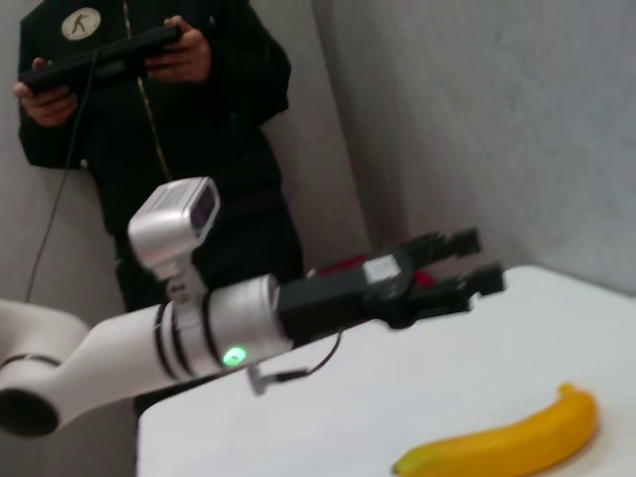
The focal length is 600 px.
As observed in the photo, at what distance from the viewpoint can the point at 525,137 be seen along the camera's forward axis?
87.6cm

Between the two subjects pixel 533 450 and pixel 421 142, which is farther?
pixel 421 142

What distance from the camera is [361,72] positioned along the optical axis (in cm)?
132.7

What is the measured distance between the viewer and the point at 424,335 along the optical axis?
829 millimetres

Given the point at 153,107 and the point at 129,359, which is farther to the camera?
the point at 153,107

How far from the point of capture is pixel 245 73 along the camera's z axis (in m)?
1.141

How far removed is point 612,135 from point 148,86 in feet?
2.690

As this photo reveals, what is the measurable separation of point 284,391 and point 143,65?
55.4cm

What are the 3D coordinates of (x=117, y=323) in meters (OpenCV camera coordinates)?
(-0.162, 0.065, 0.474)

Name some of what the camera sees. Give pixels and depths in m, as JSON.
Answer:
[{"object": "banana", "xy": [507, 441], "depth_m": 0.512}]

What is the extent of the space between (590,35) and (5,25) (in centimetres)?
113.5

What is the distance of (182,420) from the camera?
775 mm

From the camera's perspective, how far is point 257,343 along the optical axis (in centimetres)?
45.2

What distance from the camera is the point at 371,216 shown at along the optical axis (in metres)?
1.581

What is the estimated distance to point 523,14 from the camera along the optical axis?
79.3cm

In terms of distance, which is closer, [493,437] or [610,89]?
[493,437]

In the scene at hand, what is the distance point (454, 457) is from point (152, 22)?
983 millimetres

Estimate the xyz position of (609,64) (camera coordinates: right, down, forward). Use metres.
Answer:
(0.324, -0.200, 0.691)
